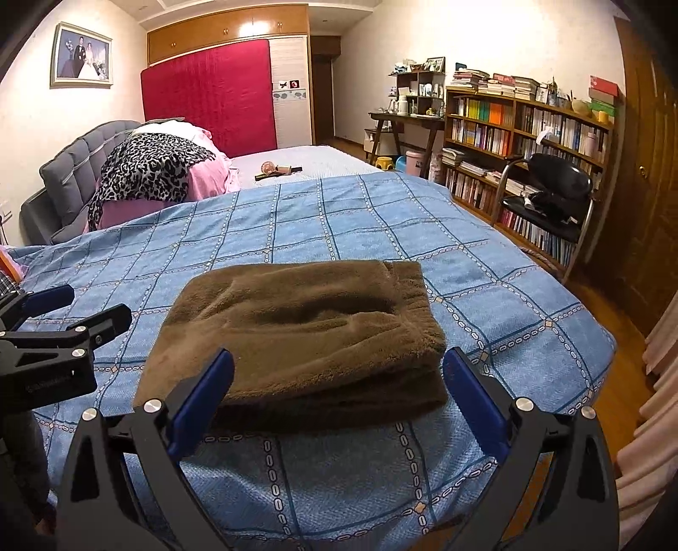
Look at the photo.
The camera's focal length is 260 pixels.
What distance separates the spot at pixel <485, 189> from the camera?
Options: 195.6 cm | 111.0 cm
195.6 cm

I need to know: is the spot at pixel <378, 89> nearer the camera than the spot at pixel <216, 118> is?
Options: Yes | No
No

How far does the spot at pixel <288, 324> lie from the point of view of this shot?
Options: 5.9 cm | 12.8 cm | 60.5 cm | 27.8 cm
27.8 cm

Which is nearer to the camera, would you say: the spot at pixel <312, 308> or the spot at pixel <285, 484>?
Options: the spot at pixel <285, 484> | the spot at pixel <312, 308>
the spot at pixel <285, 484>

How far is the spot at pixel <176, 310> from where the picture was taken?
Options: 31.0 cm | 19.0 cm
31.0 cm

